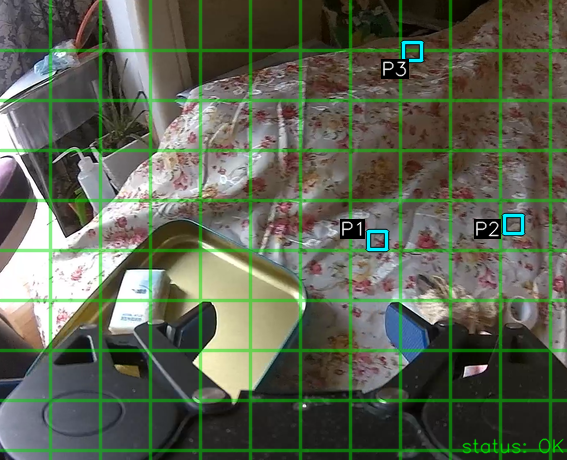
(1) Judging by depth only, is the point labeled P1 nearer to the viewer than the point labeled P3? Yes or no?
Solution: Yes
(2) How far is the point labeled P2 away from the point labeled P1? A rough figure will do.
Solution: Somewhere around 7in.
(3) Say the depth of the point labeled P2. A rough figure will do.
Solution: Approximately 12in.
